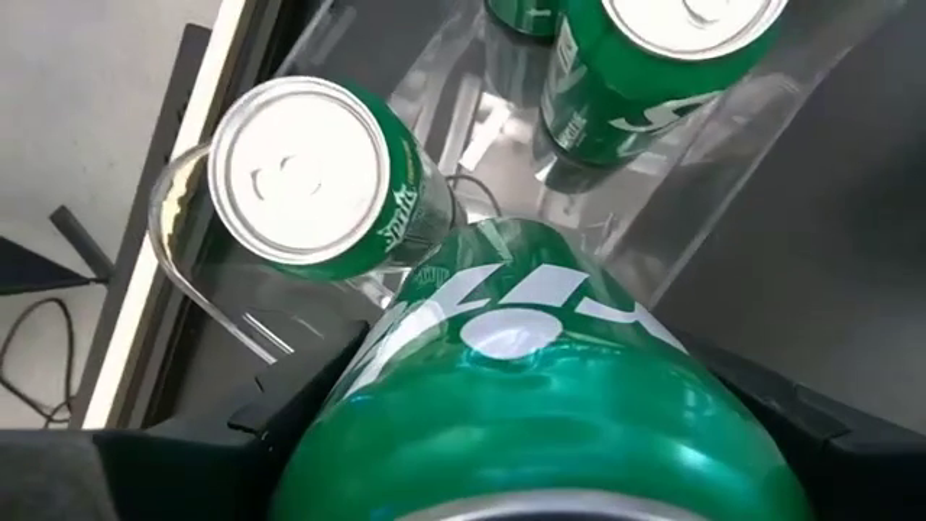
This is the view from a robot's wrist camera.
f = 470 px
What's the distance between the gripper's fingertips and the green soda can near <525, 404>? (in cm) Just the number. 5.7
